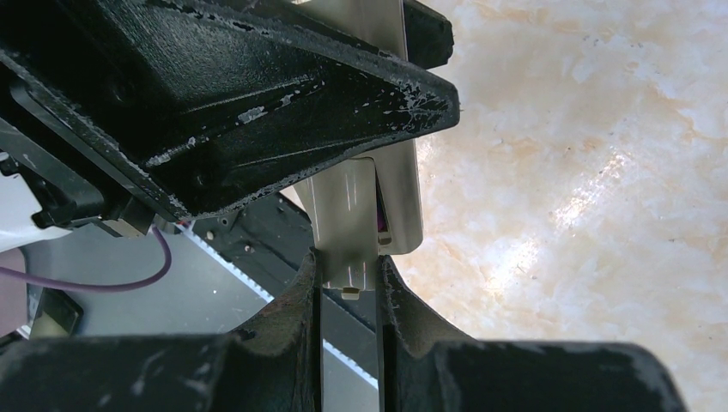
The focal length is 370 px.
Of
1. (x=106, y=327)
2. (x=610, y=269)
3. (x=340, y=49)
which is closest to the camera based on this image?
(x=340, y=49)

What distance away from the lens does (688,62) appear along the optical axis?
0.249 metres

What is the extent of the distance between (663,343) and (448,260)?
0.627ft

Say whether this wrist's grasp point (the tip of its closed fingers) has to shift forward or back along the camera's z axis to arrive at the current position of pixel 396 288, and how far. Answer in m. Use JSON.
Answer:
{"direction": "back", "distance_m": 0.044}

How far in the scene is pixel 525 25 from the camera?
0.274 meters

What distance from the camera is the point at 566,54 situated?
271 mm

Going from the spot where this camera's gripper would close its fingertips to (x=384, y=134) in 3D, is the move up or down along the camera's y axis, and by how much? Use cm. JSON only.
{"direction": "up", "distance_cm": 4.0}

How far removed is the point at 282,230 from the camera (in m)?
0.408

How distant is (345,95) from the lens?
9.0cm

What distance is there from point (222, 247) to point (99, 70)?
386 mm

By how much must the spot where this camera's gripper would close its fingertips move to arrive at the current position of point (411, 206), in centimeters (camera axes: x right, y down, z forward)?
(2.4, -2.1, 0.6)

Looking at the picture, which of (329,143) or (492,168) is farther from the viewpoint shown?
(492,168)

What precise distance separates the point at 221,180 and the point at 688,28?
12.23 inches

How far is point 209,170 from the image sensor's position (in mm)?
106

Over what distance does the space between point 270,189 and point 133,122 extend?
0.120 feet

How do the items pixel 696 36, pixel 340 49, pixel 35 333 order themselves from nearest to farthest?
1. pixel 340 49
2. pixel 696 36
3. pixel 35 333

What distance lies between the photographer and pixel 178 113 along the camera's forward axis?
0.093 metres

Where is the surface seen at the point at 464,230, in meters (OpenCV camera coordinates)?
(0.092, 0.020, 0.341)

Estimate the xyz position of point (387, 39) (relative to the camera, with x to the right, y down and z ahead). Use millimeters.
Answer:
(6, -41, 91)

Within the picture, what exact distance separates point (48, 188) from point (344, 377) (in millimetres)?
342

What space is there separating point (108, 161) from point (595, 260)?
0.343 metres

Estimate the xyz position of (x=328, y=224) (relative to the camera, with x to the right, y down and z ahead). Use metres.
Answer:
(-0.013, 0.006, 0.131)

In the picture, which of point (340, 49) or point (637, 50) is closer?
point (340, 49)

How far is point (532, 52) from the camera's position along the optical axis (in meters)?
0.278

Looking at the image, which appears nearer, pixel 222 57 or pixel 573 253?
pixel 222 57

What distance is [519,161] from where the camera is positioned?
1.004 feet

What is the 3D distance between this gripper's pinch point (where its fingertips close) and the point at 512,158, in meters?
0.212
